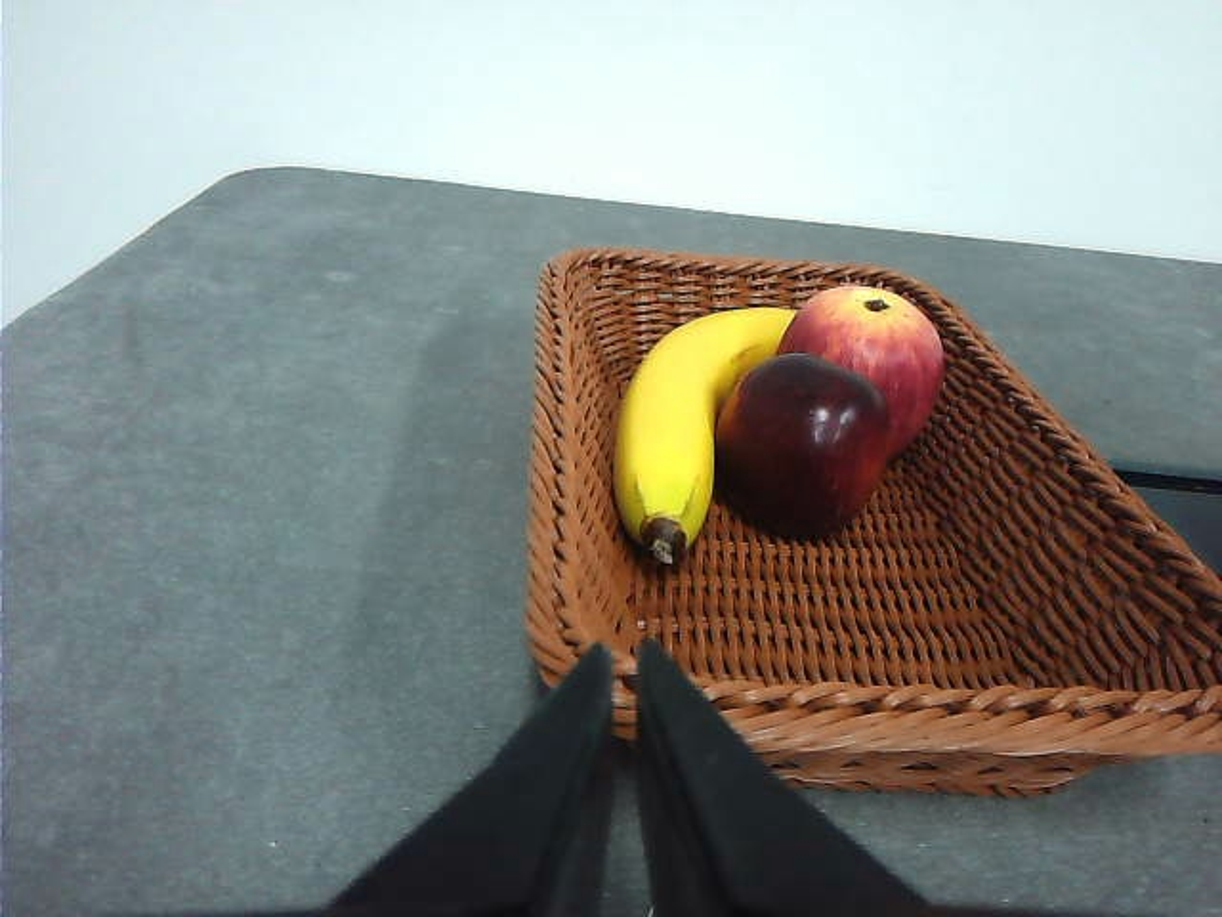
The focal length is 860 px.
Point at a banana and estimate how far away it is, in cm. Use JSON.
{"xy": [684, 377], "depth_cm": 34.4}
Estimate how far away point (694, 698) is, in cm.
10.2
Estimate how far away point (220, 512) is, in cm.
32.8
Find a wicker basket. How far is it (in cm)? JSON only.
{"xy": [1003, 631], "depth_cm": 29.7}
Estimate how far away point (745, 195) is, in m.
0.707
